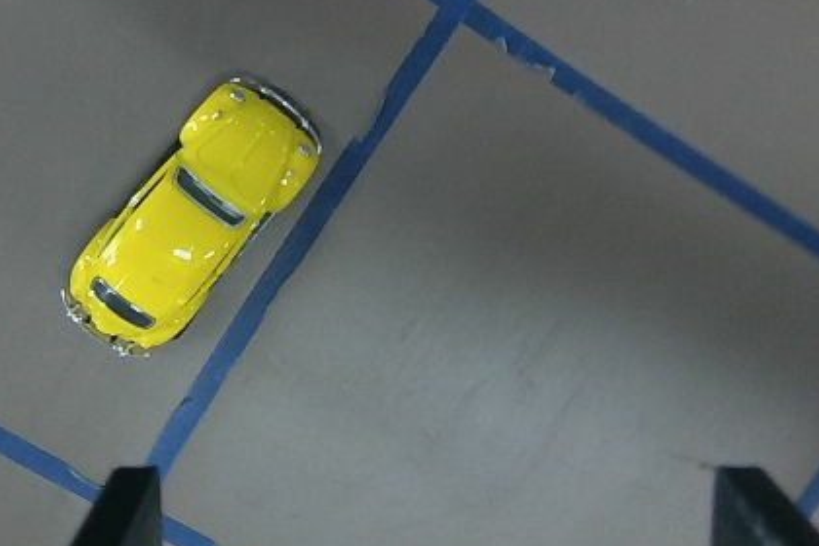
> Work out where to send the fingers, relative to themselves, to reach the car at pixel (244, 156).
Left 54 millimetres, up 42 millimetres, forward 162 millimetres.
